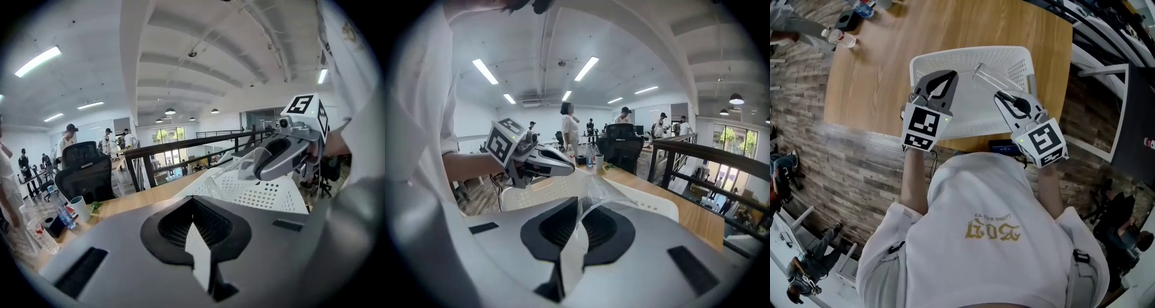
Question: What distance separates the basket at column 261, row 193 from the camera? Answer in millimeters. Roughly is fine. Return JSON.
Answer: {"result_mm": 221}

Question: How far from the camera would you say the cup at column 251, row 170 is? Answer in millimeters. Roughly is fine. Return JSON.
Answer: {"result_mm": 139}

Question: Camera distance of the spot at pixel column 202, row 110? Answer in millimeters. Roughly is fine. Return JSON.
Answer: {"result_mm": 6341}

